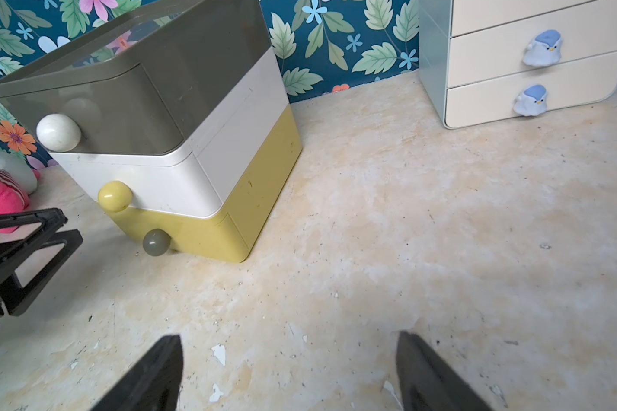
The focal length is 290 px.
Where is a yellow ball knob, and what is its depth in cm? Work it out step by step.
Pixel: (116, 194)
Opposite edges: (101, 206), (128, 187)
Apparent span = √((128 − 101)² + (206 − 187)²) = 33 px
True span ≈ 3.3 cm
Distance from the camera = focal length × true span / apparent span = 290 × 3.3 / 33 = 29.0 cm
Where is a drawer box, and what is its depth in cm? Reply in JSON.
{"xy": [580, 82], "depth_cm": 31.8}
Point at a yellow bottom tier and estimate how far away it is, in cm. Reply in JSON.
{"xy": [220, 237], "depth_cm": 28.9}
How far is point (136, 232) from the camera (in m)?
0.36
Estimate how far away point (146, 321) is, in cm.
30.3
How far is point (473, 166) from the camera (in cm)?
31.8
